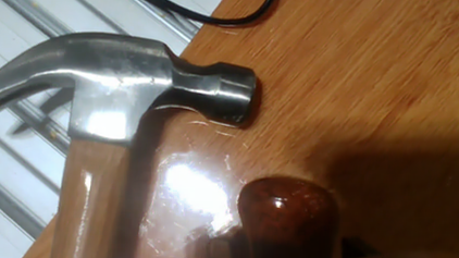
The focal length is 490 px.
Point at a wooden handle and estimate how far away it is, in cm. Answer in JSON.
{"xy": [97, 160], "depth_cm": 22.0}
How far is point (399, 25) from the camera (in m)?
0.254
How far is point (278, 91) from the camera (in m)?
0.258
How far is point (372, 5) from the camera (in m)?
0.257
